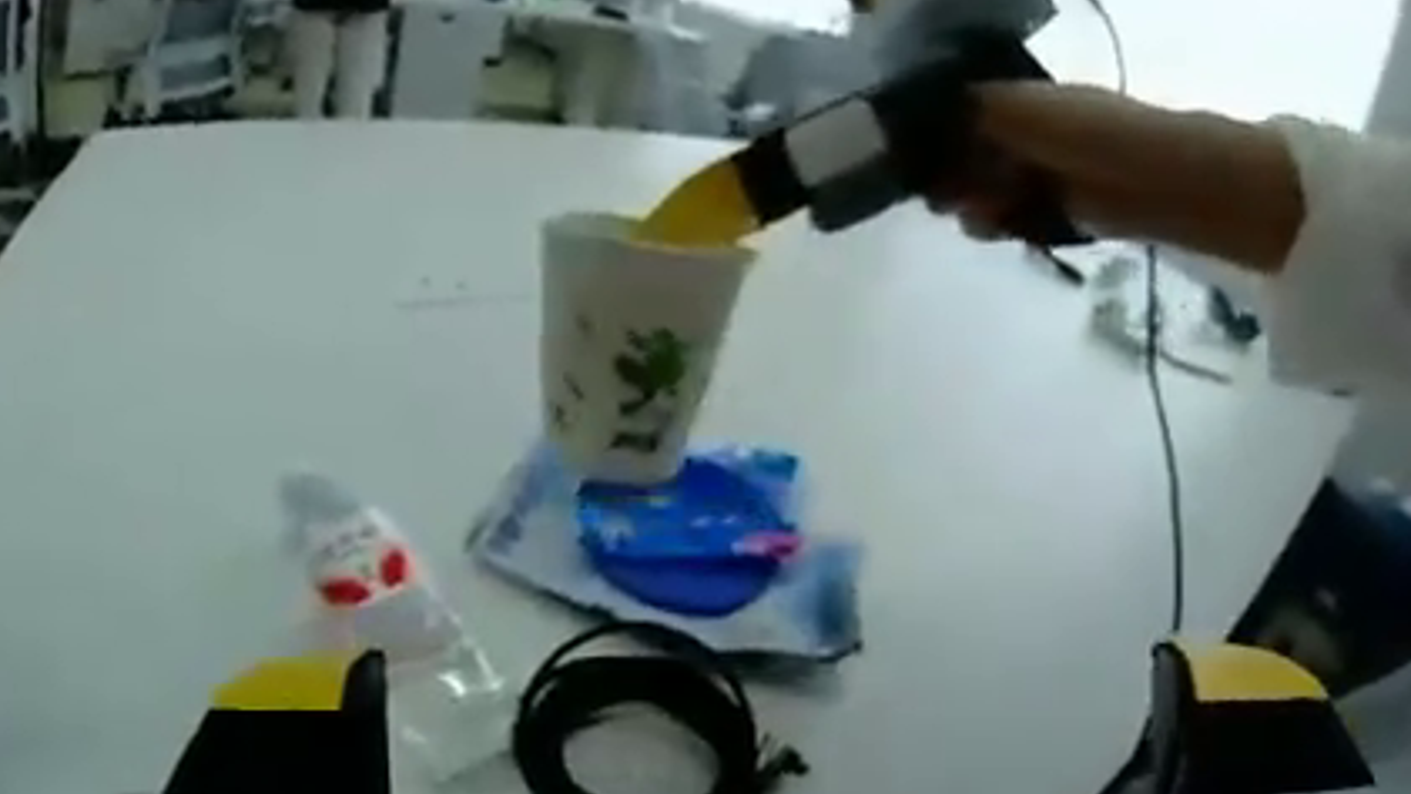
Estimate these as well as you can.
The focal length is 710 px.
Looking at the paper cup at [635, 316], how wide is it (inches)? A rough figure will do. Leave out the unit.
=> 2
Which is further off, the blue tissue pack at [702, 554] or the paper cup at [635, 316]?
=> blue tissue pack
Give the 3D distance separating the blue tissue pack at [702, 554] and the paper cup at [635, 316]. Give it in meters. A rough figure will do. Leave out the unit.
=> 0.21
